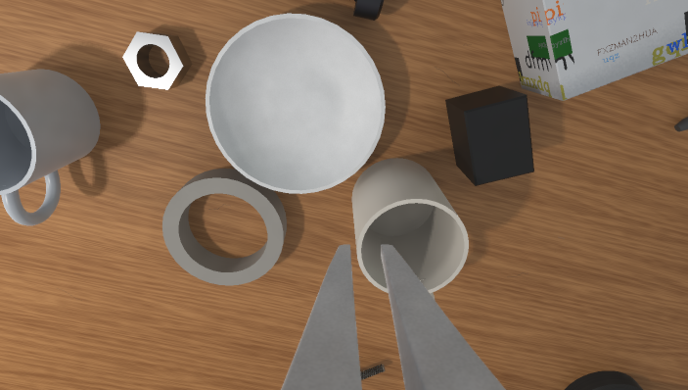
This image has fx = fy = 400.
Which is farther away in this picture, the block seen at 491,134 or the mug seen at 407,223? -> mug
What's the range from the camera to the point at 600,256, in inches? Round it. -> 15
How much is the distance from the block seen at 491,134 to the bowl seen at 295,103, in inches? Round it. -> 6
